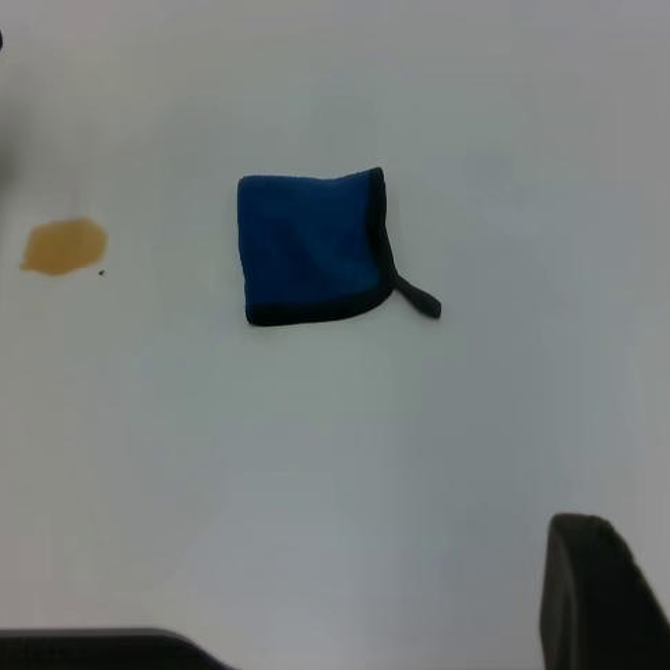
estimated width of the stain at (63, 247) (millimetres) = 58
